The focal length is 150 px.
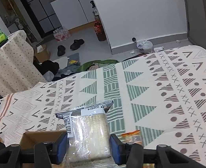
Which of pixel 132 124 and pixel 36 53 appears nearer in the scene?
pixel 132 124

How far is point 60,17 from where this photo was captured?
95.51 inches

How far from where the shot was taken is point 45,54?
1.984m

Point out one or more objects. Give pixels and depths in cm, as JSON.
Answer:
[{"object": "wafer packet", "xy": [88, 134], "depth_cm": 12.7}, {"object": "orange packet", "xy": [132, 137], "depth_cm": 33.7}]

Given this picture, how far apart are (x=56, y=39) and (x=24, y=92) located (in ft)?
6.649

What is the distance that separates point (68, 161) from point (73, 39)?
2.396m

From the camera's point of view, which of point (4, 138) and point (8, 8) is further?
point (8, 8)

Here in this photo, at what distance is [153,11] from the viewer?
4.287ft

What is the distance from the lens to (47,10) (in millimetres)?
2756

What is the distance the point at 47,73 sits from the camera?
1374mm

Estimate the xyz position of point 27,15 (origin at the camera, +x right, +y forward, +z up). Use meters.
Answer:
(-1.612, 2.713, 1.585)

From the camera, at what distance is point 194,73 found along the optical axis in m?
0.436

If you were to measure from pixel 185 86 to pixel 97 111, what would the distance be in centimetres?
38.7

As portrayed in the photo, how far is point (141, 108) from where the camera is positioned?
419mm

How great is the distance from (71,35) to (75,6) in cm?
54.0

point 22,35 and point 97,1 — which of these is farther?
point 97,1

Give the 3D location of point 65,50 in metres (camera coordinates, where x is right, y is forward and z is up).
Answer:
(-0.546, 2.088, 0.497)

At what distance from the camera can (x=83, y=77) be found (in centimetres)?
62.8
